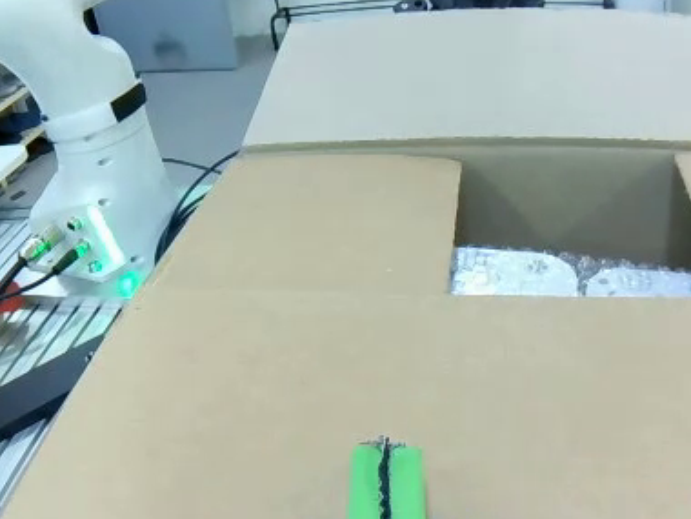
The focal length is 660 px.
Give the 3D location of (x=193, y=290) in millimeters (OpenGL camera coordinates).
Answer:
(-58, -12, -250)

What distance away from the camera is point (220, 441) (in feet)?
0.600

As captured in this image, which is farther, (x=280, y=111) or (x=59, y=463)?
(x=280, y=111)

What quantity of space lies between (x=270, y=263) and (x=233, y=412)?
8.6 centimetres

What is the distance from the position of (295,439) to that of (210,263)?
0.112 meters

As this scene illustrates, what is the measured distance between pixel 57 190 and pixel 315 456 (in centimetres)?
62.7

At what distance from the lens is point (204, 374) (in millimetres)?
207

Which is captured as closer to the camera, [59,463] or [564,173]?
[59,463]

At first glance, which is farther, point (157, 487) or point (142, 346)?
point (142, 346)

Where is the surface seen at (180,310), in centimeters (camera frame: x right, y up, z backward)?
(-6.0, -1.8, -23.7)

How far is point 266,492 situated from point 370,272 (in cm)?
10.6

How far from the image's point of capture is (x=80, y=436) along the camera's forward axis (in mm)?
192

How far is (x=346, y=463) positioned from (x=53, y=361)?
0.516 m

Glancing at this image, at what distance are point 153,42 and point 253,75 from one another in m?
0.799

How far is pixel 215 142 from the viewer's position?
113.67 inches

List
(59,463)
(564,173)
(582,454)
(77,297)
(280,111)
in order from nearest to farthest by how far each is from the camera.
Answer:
(582,454) → (59,463) → (564,173) → (280,111) → (77,297)

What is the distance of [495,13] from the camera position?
38.4 centimetres

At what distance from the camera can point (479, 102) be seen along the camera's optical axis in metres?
0.334

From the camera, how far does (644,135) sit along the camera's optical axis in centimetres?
30.0

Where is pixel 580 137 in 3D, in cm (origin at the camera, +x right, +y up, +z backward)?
(11.5, 6.1, -30.8)

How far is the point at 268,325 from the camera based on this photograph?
0.728ft

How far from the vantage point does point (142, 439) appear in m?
0.187

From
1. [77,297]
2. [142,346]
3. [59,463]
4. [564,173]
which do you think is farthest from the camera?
[77,297]
